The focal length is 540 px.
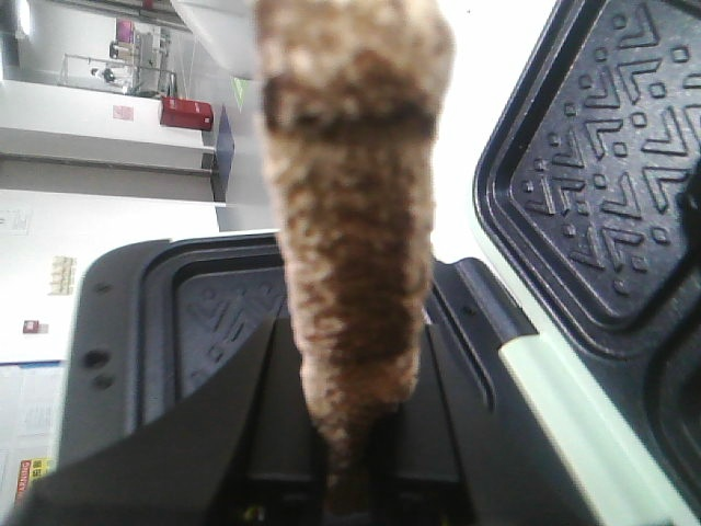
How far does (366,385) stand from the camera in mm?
80

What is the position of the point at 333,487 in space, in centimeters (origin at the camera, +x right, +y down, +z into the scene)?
(-0.3, 4.1, 9.0)

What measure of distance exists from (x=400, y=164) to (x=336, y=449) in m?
0.051

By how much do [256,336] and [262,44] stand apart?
2.53 inches

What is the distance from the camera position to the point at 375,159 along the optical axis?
0.059 metres

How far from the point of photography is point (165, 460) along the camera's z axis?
0.067 meters

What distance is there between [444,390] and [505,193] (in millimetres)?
189

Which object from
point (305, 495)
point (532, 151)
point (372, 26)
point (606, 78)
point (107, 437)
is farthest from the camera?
point (532, 151)

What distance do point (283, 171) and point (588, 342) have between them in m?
0.186

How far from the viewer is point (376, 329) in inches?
2.89

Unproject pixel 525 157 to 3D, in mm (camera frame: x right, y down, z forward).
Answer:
(81, -38, 253)

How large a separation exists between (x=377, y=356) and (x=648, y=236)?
0.154 m

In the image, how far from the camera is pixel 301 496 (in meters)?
0.075

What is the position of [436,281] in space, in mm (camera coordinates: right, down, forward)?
(41, 20, 256)

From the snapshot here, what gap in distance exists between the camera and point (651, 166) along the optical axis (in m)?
0.193

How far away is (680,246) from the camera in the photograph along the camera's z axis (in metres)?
0.180

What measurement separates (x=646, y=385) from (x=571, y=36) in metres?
0.144

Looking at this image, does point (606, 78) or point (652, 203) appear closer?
point (652, 203)

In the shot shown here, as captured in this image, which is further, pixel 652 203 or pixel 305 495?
pixel 652 203

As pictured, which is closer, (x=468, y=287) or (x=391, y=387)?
(x=391, y=387)

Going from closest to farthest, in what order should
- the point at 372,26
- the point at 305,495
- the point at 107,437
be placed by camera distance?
the point at 372,26
the point at 305,495
the point at 107,437

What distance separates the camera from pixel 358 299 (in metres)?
0.070

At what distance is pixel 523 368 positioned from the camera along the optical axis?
21.5cm
